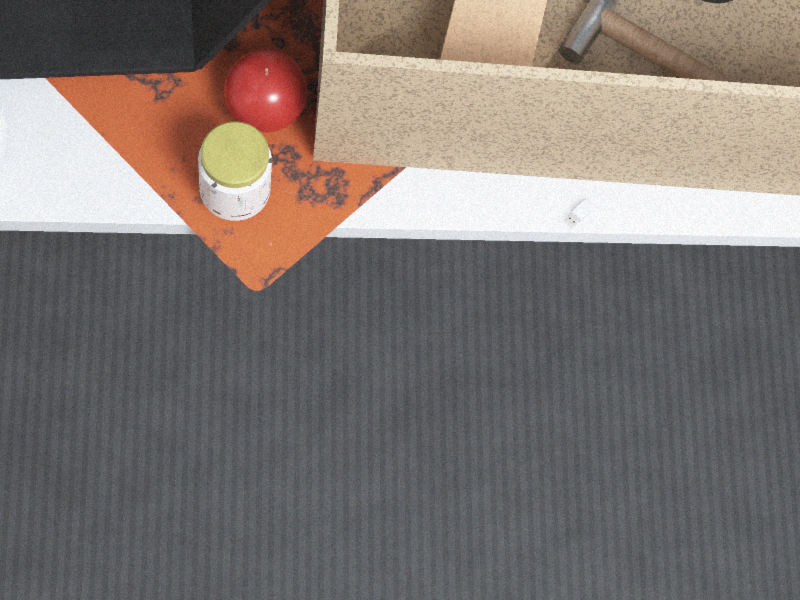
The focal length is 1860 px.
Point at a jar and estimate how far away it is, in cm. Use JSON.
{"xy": [234, 171], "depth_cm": 175.3}
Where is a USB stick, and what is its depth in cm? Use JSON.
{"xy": [579, 213], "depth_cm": 186.3}
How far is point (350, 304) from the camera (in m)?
2.497
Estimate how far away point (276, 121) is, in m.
1.824
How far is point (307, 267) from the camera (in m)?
2.509
